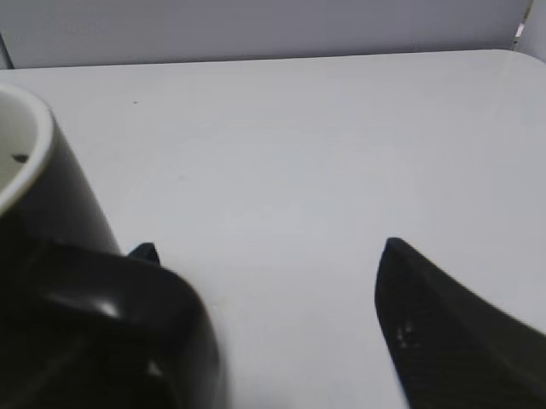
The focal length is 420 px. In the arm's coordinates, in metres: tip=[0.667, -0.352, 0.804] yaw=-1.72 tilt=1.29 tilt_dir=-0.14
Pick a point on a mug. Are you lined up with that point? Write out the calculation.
Mug: at (34, 196)
Going straight down, the gripper lands at: (272, 334)
Error right in the picture ≈ -0.041 m
Error up in the picture ≈ -0.018 m (measured in the arm's xy plane; from this camera angle, the point appears above the landing spot)
Picture right, in the arm's axes = (cos(yaw), sin(yaw)) = (cos(-1.72), sin(-1.72)) = (-0.149, -0.989)
Picture up, in the arm's axes = (-sin(yaw), cos(yaw)) = (0.989, -0.149)
Move = error right × picture right + error up × picture up = -0.041 × (-0.149, -0.989) + (-0.018) × (0.989, -0.149) = (-0.012, 0.043) m
Goal = tip + move = (0.667, -0.352) + (-0.012, 0.043) = (0.655, -0.309) m
Distance to move = √((-0.012)² + 0.043²) = 0.045 m
Lined up (within 0.02 m)? 0.045 ≥ 0.02, so no
